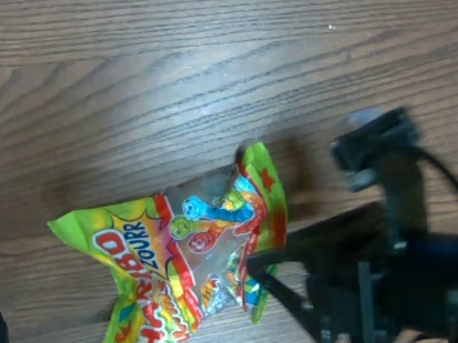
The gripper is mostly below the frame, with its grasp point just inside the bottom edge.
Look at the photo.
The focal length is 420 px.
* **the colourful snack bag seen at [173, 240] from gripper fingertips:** 0.192 m.
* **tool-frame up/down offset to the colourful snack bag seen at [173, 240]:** Down 0.086 m.
